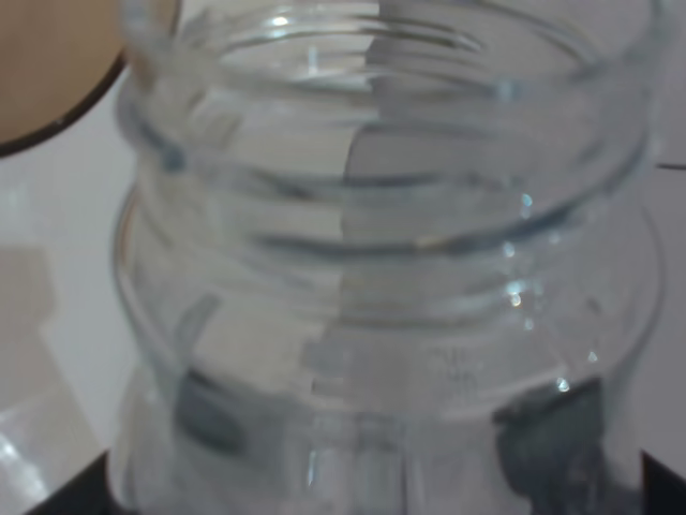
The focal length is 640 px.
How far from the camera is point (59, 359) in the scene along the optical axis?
21.3cm

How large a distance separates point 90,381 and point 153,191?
0.231 ft

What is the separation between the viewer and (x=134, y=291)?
8.97 inches

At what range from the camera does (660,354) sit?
0.769ft

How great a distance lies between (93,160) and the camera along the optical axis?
0.21 m

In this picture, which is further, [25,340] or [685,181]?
[685,181]

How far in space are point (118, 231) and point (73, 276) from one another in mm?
22

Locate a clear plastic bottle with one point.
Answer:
(375,291)

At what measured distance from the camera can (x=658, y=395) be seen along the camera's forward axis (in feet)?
0.75

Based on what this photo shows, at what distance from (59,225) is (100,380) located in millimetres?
57

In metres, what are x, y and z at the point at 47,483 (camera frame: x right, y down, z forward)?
(-0.097, 0.073, 0.217)

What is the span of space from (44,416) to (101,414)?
0.075ft

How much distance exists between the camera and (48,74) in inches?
7.77

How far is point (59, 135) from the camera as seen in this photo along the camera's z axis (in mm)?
203

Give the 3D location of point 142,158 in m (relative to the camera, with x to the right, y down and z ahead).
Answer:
(-0.071, -0.037, 0.233)

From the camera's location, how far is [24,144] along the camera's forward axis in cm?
19.4
